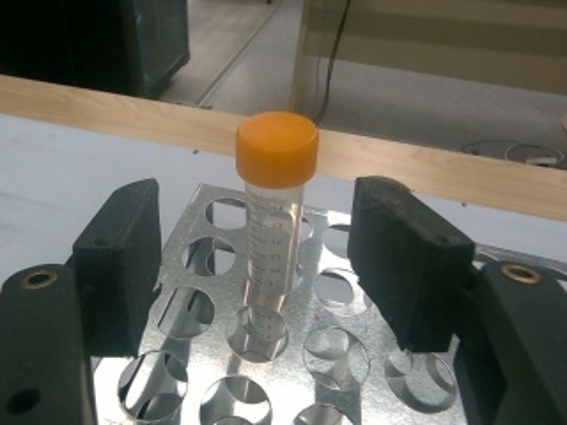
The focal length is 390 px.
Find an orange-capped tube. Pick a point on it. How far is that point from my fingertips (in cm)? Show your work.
Where the fingertips would meet: at (258, 234), depth ≈ 11.2 cm
Orange-capped tube: at (277, 135), depth ≈ 9.7 cm
Forward = object depth − fingertip depth = 9.7 − 11.2 = -1.5 cm
Right of the fingertips ≈ 0.4 cm
Down from the fingertips ≈ -2.6 cm
Straight-line distance = √(forward² + right² + down²) = √((-1.5)² + 0.4² + (-2.6)²) = 3.0 cm
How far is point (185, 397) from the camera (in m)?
0.102
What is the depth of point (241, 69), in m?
2.079
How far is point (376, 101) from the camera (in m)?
1.844
